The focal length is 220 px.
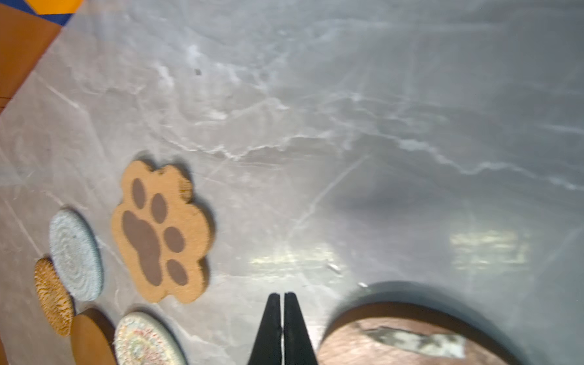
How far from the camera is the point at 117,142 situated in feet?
0.648

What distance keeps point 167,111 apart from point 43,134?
0.227 metres

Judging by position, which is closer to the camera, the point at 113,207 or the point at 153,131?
the point at 153,131

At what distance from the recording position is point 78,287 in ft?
0.846

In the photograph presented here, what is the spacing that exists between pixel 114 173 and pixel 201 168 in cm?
11.5

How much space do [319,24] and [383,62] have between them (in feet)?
0.122

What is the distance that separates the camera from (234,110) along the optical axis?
0.140 meters

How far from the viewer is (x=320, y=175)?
0.122m

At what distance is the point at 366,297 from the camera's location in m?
0.121

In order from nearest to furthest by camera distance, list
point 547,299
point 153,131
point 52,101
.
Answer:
point 547,299
point 153,131
point 52,101

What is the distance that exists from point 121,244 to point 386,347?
0.231 meters

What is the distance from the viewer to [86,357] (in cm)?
26.4

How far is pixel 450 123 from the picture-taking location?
9.6cm

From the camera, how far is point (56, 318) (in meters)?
0.305

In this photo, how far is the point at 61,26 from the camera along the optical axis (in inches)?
9.31

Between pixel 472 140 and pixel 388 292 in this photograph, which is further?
pixel 388 292

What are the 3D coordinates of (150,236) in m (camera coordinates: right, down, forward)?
(-0.121, 0.043, 0.185)

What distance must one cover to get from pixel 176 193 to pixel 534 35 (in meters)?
0.203

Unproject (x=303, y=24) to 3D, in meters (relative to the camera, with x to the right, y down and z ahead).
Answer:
(0.006, -0.078, 0.115)

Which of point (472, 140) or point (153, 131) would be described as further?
point (153, 131)

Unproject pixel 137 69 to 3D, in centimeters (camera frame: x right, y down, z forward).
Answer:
(-12.4, -8.5, 17.2)

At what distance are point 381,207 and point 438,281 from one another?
40mm

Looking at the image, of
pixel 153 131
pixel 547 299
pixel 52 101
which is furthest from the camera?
pixel 52 101
